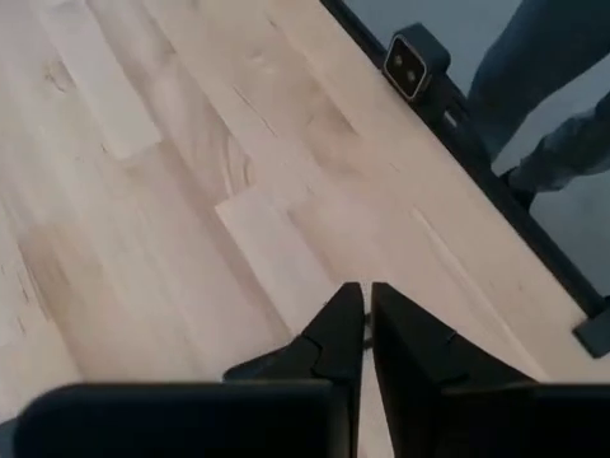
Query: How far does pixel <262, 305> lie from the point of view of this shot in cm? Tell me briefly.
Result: It's about 30.6 cm away.
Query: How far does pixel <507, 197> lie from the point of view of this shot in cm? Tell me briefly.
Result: It's about 33.3 cm away.
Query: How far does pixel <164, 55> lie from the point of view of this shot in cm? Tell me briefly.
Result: It's about 38.7 cm away.
